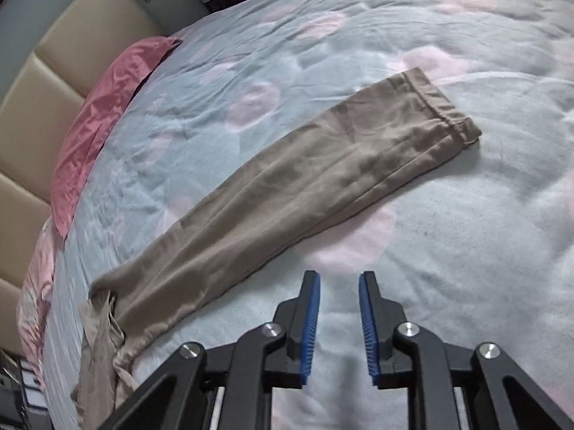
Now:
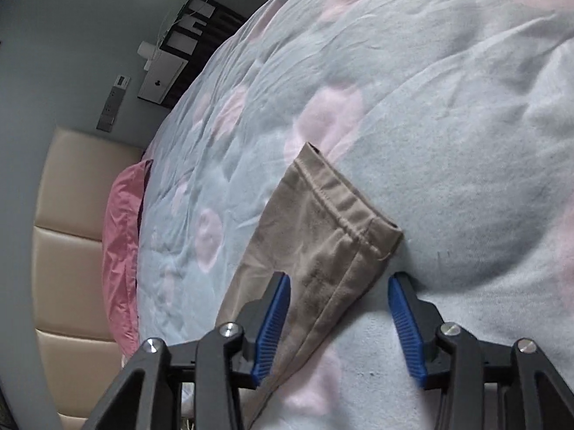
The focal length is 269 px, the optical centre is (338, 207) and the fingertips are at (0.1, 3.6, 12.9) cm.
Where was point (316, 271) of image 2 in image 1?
[408, 137]
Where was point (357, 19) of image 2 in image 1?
[474, 22]
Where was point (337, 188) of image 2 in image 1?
[437, 98]
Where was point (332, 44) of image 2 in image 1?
[448, 25]
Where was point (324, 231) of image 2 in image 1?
[418, 118]
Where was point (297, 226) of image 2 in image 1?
[387, 111]
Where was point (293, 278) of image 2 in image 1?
[375, 141]
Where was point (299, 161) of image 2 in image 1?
[408, 74]
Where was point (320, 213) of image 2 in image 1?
[419, 107]
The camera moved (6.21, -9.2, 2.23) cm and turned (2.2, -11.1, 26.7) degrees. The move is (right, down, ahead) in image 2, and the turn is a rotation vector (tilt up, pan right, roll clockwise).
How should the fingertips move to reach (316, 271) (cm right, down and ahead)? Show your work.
Match in image 1: (408, 137)
Lens distortion: small
Without the rotation = (408, 137) rotated by (-2.2, 11.1, -26.7) degrees = (424, 107)
Parallax in y = 107 - 271 = -164 px
Pixels from centre = 107 - 207 = -100 px
Depth = (focal length · move down - pixels from centre · move ahead) / parallax = (269 · (-9.2) - (-100) · 2.23) / (-164) = (-2474.8 - (-223)) / (-164) = -2251.8 / (-164) = 13.7 cm
Right of the camera = (x - centre x) · depth / focal length = (316 - 338) · 13.7 / 269 = -1.1 cm
Down from the camera = (y - centre y) · depth / focal length = (271 - 207) · 13.7 / 269 = 3.3 cm
From the fingertips = (right, down, depth) - fingertips = (-1.1, 3.3, 13.7) - (0.1, 3.6, 12.9) = (-1.2, -0.3, 0.8) cm
Would closing now pinch that exact spot? maybe
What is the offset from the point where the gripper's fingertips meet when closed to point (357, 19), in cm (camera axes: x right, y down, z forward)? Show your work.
Match in image 1: (474, 22)
Lens distortion: too large to triangulate
Depth by eye ≈ 16.9 cm
Right of the camera ≈ 1.4 cm
Down from the camera ≈ -14.4 cm
From the fingertips = (right, down, depth) - fingertips = (1.4, -14.4, 16.9) - (0.1, 3.6, 12.9) = (1.3, -18.0, 4.0) cm
Would closing now pinch that exact spot? no
